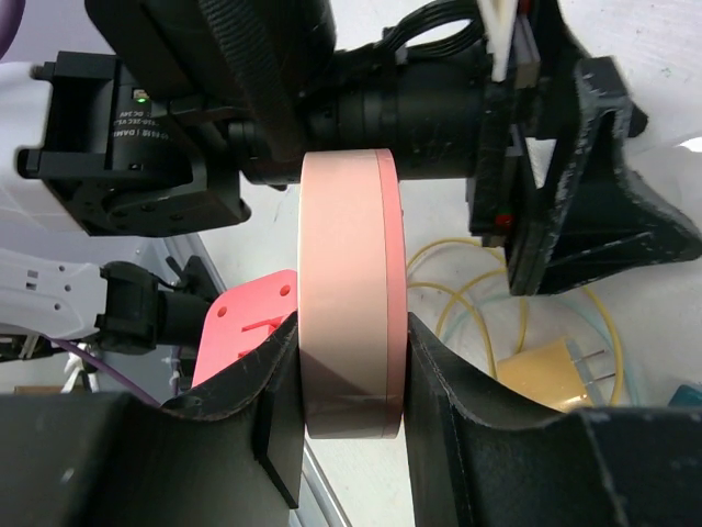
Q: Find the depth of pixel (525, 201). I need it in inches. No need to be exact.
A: 6
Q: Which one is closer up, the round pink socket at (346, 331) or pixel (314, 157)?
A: round pink socket at (346, 331)
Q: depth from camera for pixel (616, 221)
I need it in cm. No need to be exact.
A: 17
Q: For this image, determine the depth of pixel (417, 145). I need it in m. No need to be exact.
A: 0.17
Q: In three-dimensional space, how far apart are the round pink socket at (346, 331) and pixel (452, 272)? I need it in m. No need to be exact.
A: 0.22
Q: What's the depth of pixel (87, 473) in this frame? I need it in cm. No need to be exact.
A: 3
